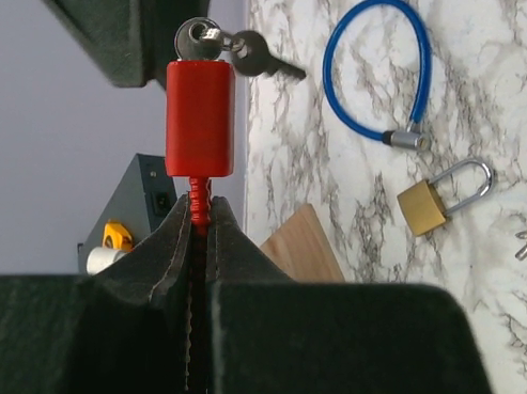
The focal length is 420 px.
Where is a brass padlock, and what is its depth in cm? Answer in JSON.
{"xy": [423, 208], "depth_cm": 49.6}
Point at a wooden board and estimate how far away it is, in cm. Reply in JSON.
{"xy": [297, 248], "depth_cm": 69.0}
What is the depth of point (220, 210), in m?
0.126
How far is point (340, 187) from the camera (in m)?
0.635
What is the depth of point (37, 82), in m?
0.695
